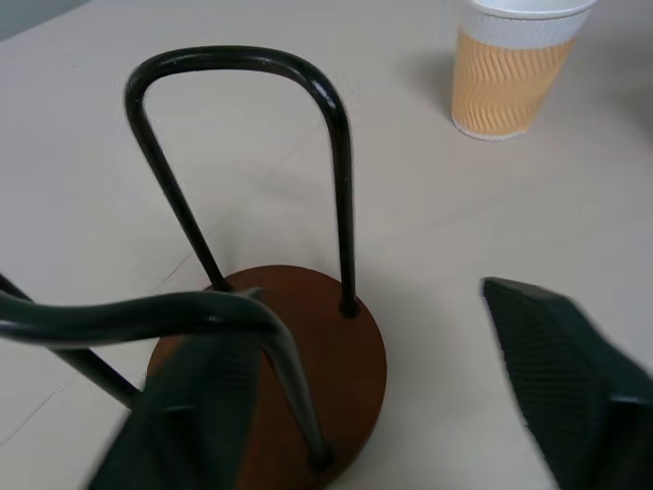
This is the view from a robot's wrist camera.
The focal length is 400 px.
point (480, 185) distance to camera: 10 in
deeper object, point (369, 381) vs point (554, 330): point (369, 381)
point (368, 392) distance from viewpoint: 6 in
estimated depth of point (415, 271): 8 in
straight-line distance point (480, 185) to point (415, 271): 3 in
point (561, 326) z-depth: 3 in
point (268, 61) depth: 4 in
